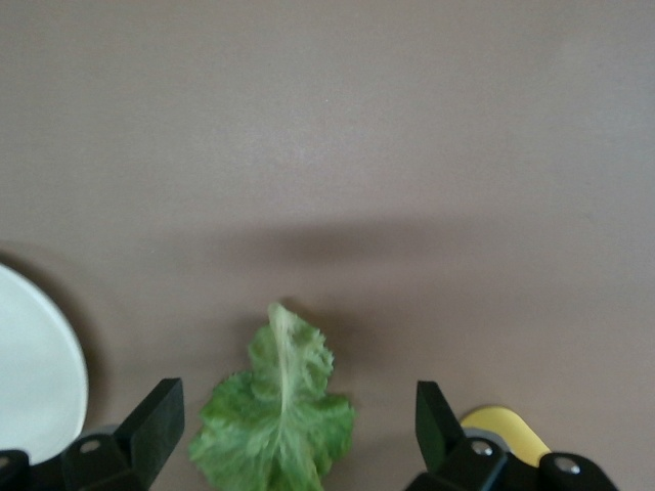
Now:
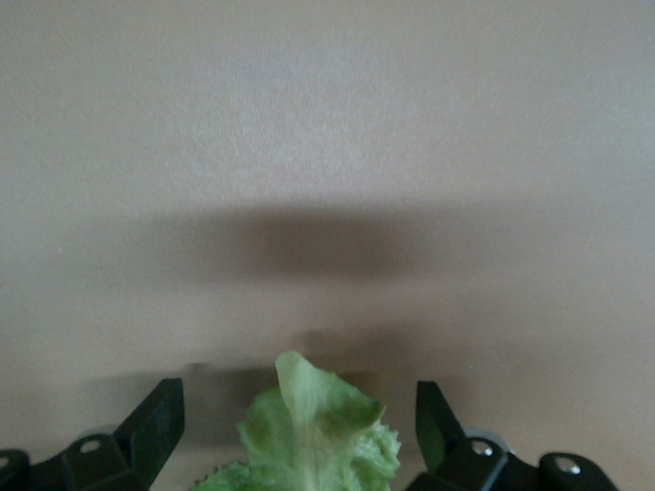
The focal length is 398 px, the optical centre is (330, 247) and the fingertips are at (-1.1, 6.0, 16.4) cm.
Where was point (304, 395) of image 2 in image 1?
[281, 326]
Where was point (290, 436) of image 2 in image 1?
[274, 349]
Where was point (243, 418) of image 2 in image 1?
[250, 342]
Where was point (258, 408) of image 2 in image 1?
[258, 336]
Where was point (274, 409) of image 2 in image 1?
[267, 335]
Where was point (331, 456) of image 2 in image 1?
[294, 358]
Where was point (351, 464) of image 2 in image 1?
[307, 366]
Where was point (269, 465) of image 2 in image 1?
[263, 367]
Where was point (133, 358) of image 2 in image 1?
[191, 310]
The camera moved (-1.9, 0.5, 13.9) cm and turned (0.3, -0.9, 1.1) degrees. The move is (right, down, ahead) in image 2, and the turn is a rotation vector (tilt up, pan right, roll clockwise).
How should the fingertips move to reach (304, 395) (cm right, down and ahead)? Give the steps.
Match in image 1: (281, 326)
Lens distortion: small
Without the rotation = (281, 326) rotated by (-0.3, 0.9, -1.1) degrees = (289, 329)
Shift in y = 329 - 395 = -66 px
Pixels from centre = 329 - 247 = 82 px
Depth = (focal length · move down - pixels from centre · move ahead) / shift = (398 · 0.5 - 82 · 13.9) / (-66) = (199 - 1139.8) / (-66) = -940.8 / (-66) = 14.3 cm
Right of the camera = (x - centre x) · depth / focal length = (304 - 330) · 14.3 / 398 = -0.9 cm
Down from the camera = (y - centre y) · depth / focal length = (395 - 247) · 14.3 / 398 = 5.3 cm
From the fingertips = (right, down, depth) - fingertips = (-0.9, 5.3, 14.3) - (-1.1, 6.0, 16.4) = (0.2, -0.7, -2.1) cm
Is that point where the fingertips would close? yes
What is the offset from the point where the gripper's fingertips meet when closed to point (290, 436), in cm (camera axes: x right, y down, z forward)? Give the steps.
Match in image 1: (274, 349)
Lens distortion: small
Without the rotation = (274, 349) rotated by (-0.3, 0.9, -1.1) degrees = (282, 352)
Shift in y = 352 - 436 = -84 px
Pixels from centre = 352 - 247 = 105 px
Depth = (focal length · move down - pixels from centre · move ahead) / shift = (398 · 0.5 - 105 · 13.9) / (-84) = (199 - 1459.5) / (-84) = -1260.5 / (-84) = 15.0 cm
Right of the camera = (x - centre x) · depth / focal length = (290 - 330) · 15.0 / 398 = -1.5 cm
Down from the camera = (y - centre y) · depth / focal length = (436 - 247) · 15.0 / 398 = 7.1 cm
From the fingertips = (right, down, depth) - fingertips = (-1.5, 7.1, 15.0) - (-1.1, 6.0, 16.4) = (-0.4, 1.1, -1.4) cm
Is that point where the fingertips would close? maybe
